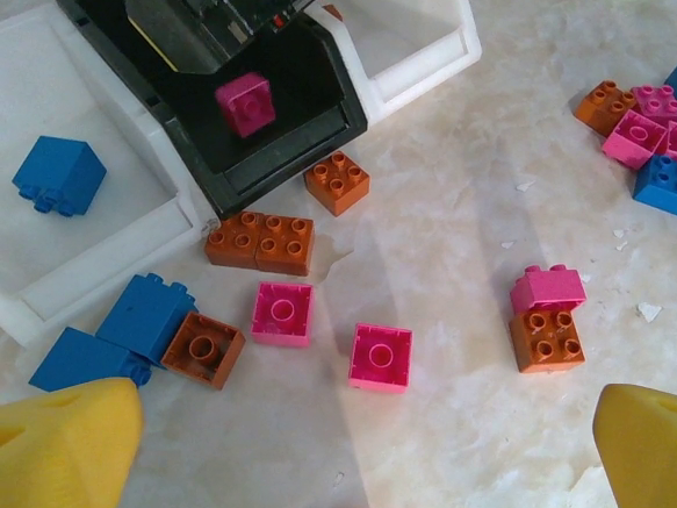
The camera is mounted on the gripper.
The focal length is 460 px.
With the camera unmoved, the horizontal direction the blue lego at pixel (60, 176) must move in to be centred is right.
Sliding the pink lego at pixel (244, 100) over to the pink single-stud square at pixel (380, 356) would move it in the image in this vertical direction: down.
Moving the blue lego at pixel (60, 176) over to the pink lego at pixel (244, 100) requires a horizontal shift in the frame to the right.
